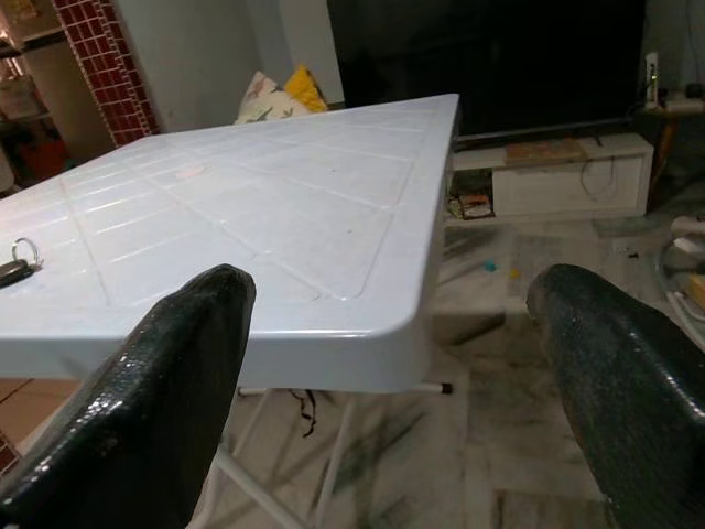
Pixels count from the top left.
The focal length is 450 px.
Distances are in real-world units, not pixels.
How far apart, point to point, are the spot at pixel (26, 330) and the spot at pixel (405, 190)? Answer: Around 32.2 centimeters, point to point.
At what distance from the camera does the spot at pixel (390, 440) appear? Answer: That's 101.2 centimeters.
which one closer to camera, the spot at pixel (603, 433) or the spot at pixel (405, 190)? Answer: The spot at pixel (603, 433) is in front.
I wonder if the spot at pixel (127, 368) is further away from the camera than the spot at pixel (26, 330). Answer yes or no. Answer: No.
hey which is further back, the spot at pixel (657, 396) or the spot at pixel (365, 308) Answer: The spot at pixel (365, 308) sits farther back.
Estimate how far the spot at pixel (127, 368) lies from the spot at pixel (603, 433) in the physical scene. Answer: My estimate is 7.5 centimeters.
